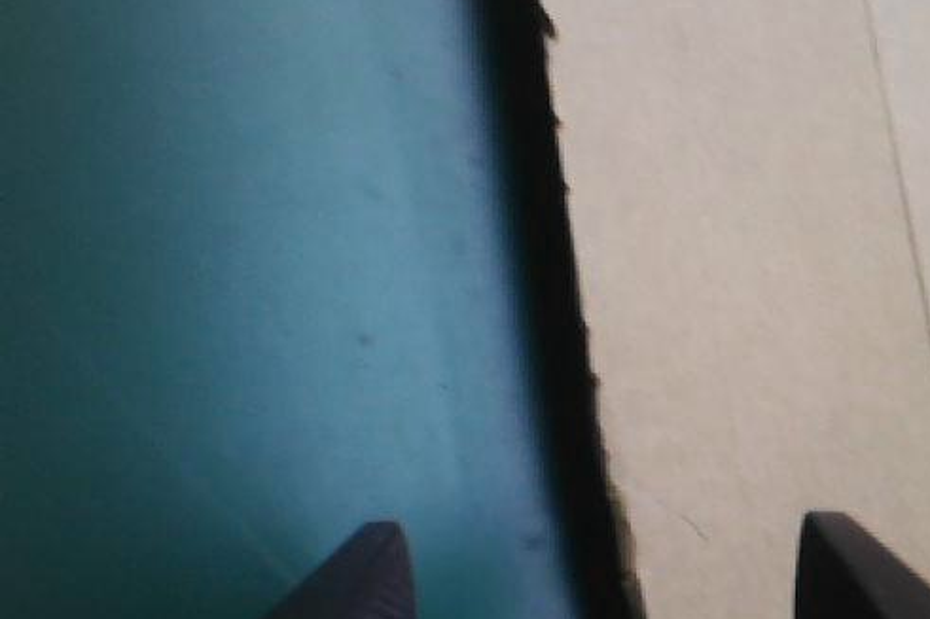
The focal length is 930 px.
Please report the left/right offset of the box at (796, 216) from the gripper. 47 mm to the right.
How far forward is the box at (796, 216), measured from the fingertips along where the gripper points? 120 mm.
